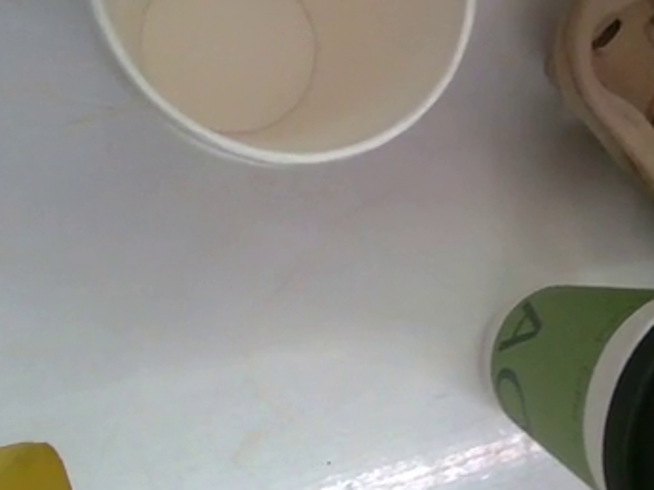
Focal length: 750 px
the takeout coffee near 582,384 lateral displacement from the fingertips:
1.8 in right
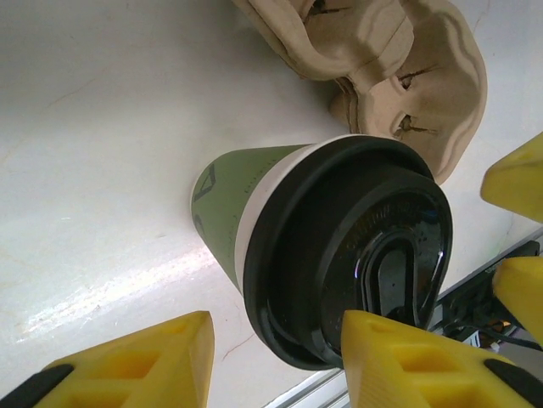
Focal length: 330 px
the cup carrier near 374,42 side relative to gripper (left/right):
right
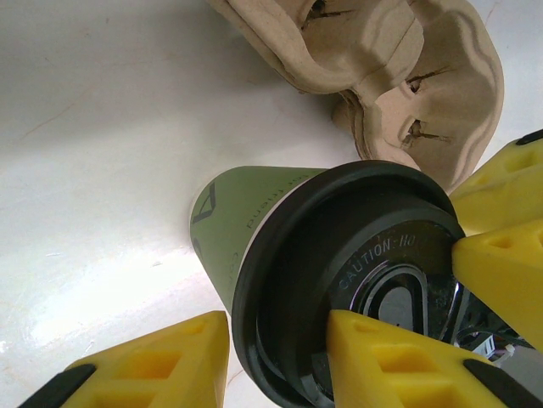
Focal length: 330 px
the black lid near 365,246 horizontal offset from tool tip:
0.9 in right
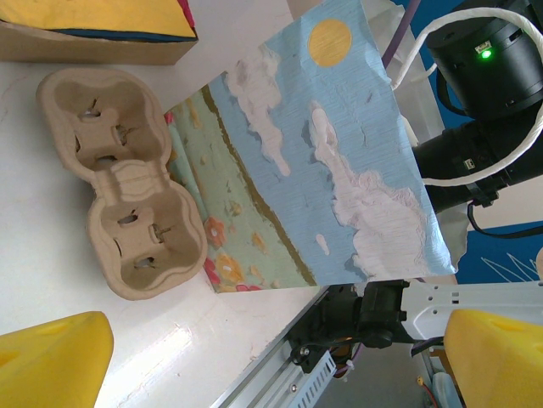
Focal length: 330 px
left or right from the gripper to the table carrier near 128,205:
left
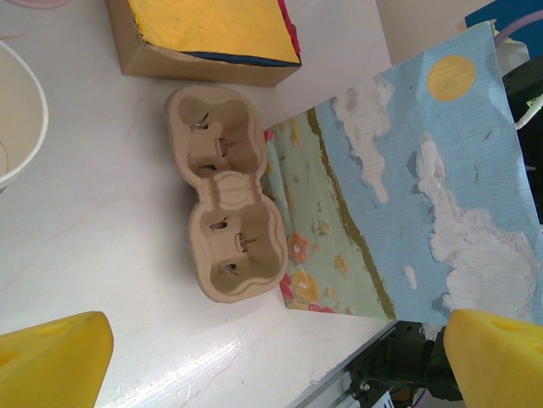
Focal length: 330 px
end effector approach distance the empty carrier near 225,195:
8.8 in
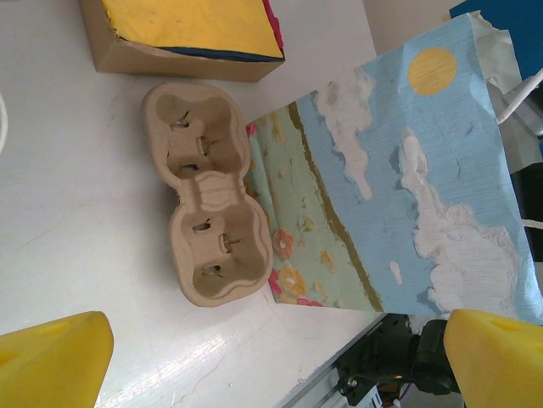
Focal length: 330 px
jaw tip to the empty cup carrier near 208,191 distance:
9.2 in
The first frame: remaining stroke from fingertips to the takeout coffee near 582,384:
4.8 in
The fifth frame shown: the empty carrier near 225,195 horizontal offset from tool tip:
1.9 in left
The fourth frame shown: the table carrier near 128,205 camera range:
12.0 in
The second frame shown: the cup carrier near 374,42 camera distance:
7.1 in
